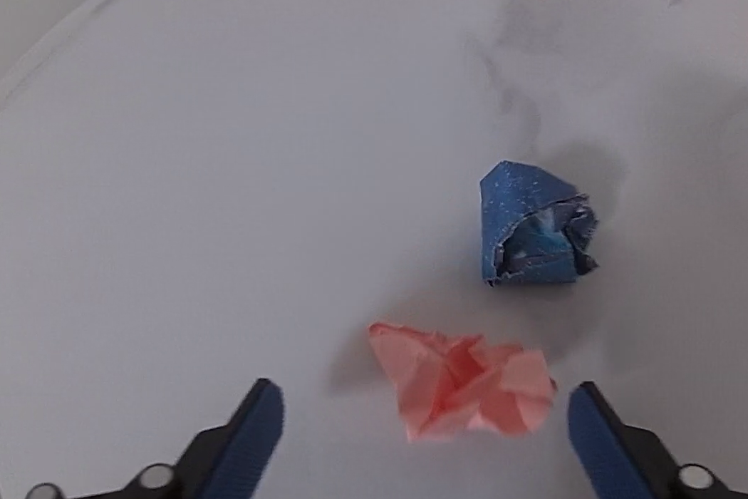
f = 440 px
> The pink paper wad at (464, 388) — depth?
The depth is 12.1 cm.
